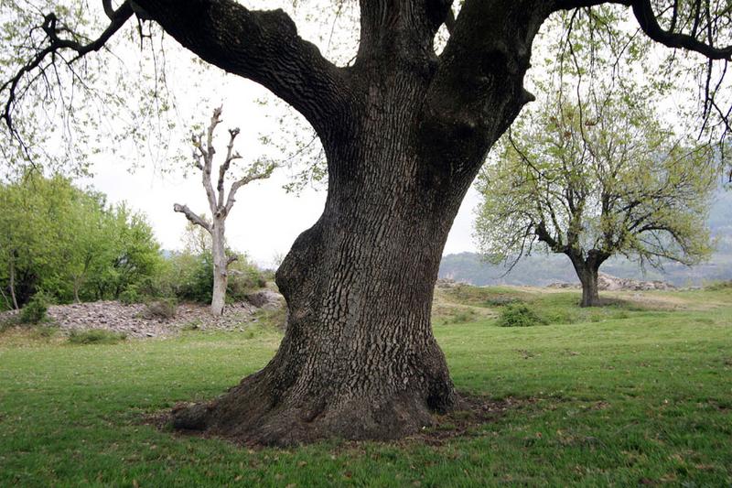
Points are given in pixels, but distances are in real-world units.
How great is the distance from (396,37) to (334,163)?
6.27ft

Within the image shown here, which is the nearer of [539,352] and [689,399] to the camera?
[689,399]

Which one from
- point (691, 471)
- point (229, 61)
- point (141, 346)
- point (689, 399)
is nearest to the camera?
point (691, 471)

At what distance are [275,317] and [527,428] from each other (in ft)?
79.8

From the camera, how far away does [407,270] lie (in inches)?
238

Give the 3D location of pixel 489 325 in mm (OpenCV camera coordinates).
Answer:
(6653, 4370, 24406)

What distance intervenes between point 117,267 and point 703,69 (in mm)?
41919

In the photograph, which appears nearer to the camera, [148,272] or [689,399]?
[689,399]

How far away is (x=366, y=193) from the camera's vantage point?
19.8 ft

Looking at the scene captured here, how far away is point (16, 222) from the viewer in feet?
96.3

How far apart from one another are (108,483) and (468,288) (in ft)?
126

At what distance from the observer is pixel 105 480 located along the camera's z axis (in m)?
4.42

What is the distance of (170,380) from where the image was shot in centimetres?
1102

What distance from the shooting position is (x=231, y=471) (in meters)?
4.56

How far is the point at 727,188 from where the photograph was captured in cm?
954

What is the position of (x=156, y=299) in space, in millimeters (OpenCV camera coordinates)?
(-13073, 3490, 28438)

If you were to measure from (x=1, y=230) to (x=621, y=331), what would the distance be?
35.8 m

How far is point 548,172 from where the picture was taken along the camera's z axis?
32.7 ft

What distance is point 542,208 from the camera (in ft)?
98.9

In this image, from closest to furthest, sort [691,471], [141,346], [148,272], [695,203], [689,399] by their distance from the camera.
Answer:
1. [691,471]
2. [689,399]
3. [141,346]
4. [695,203]
5. [148,272]

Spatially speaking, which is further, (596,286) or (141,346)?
(596,286)

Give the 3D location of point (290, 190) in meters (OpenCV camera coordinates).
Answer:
(-1.81, -1.27, 10.88)

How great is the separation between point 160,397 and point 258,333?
1671cm
